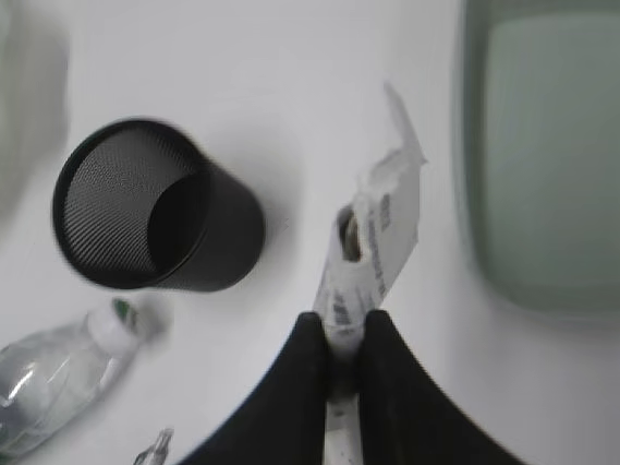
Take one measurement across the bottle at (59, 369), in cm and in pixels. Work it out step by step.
Physical size ≈ 5.6 cm
Edges: (43, 332), (79, 413)
Size in pixels = sqrt((79 - 43)^2 + (413 - 332)^2) = 89 px
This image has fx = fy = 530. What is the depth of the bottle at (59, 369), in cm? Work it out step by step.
Distance = focal length * physical size / size in pixels = 530 * 5.6 / 89 = 33.3 cm
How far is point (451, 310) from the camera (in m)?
0.329
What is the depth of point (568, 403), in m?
0.318
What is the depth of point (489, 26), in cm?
35.1
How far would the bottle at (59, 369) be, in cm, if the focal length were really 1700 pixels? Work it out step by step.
Distance = focal length * physical size / size in pixels = 1700 * 5.6 / 89 = 107.0 cm
